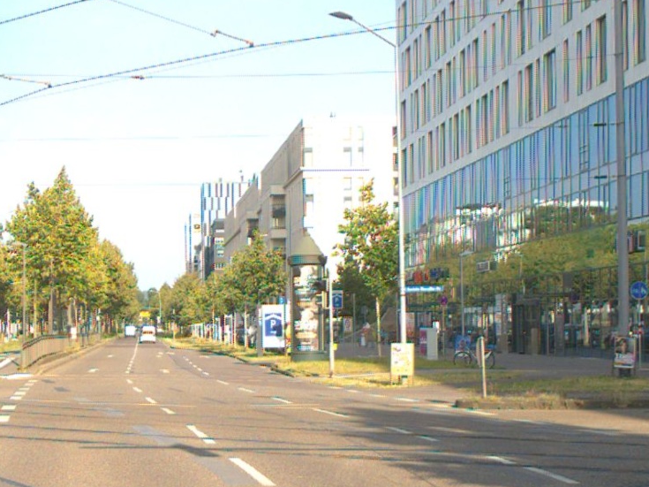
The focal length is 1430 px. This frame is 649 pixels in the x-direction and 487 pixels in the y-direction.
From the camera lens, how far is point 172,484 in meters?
13.4

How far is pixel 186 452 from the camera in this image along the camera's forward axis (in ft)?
55.2

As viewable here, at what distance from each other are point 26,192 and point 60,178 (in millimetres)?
9397

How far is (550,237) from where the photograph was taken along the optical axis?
70.8 metres

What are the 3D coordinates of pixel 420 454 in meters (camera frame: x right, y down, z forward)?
(1.13, 2.37, 16.85)

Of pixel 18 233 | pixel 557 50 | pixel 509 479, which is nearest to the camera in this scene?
pixel 509 479

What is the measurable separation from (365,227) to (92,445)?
1518 inches

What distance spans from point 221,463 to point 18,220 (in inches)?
1972

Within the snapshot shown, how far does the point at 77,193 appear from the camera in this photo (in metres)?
75.2

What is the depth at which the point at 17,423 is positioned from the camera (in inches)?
876

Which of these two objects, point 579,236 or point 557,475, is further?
point 579,236

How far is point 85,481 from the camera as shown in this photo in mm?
13671

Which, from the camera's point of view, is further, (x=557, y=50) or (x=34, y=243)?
(x=557, y=50)

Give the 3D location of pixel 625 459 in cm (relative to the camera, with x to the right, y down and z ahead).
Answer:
(343, 236, 1667)

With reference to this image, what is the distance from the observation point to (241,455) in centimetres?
1636

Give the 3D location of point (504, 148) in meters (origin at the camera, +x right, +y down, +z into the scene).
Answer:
(9.72, -4.87, 79.63)

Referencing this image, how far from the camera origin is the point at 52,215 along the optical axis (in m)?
64.7

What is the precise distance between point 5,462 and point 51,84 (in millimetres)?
11565

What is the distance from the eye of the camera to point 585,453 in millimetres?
17012

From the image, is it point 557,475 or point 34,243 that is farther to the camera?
point 34,243

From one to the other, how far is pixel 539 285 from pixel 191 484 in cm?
6115

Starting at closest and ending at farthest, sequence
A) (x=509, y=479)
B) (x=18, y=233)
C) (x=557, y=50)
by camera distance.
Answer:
(x=509, y=479), (x=18, y=233), (x=557, y=50)

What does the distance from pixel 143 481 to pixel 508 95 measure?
6675 cm
